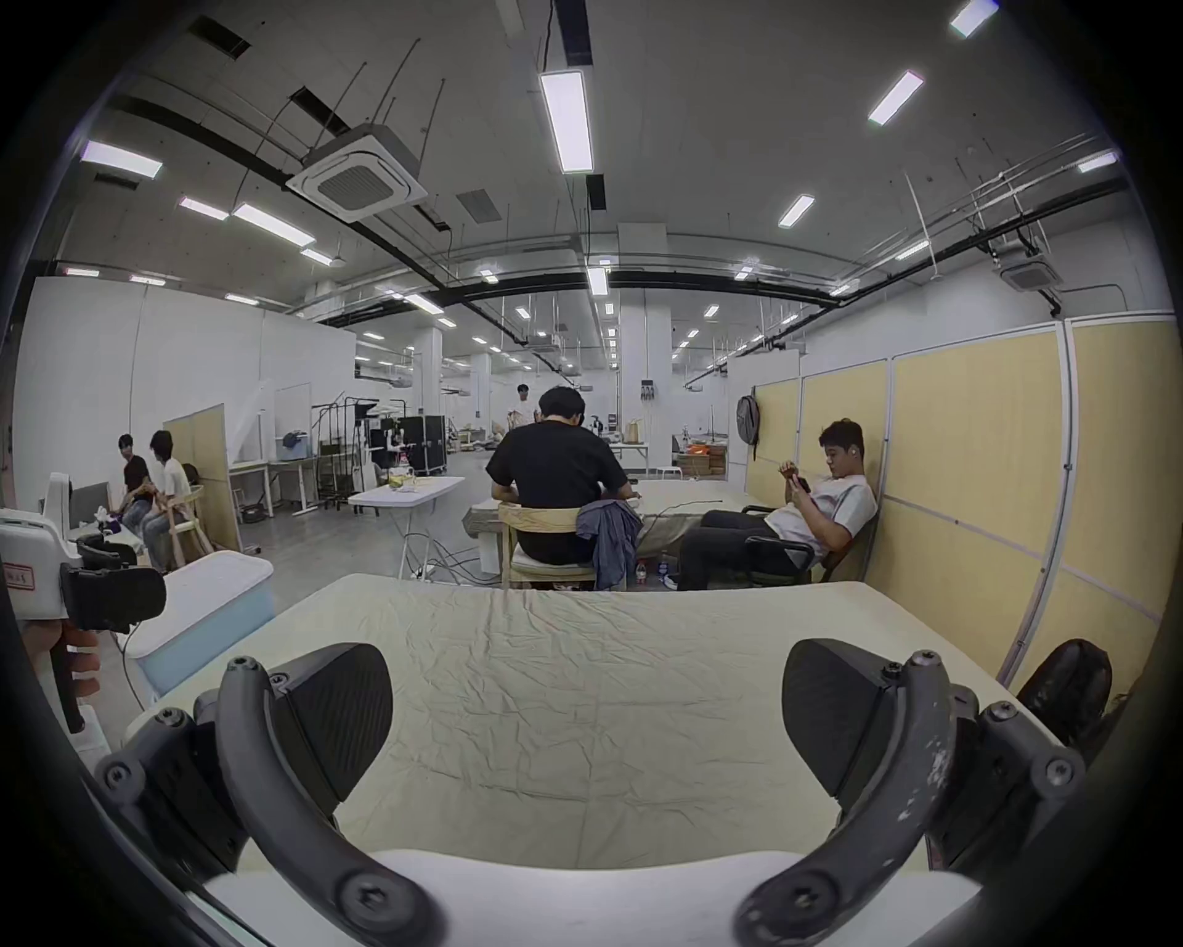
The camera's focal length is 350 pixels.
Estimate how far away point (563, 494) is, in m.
1.351
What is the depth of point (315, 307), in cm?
602.5
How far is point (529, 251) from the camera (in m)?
5.555
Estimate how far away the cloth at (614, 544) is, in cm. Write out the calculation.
True span ≈ 33.0 cm
Edge pixels: (599, 500), (626, 576)
Span in pixels = √((626 - 599)² + (576 - 500)²) = 81 px
Distance = focal length · true span / span in pixels = 350 · 33.0 / 81 = 142.6 cm
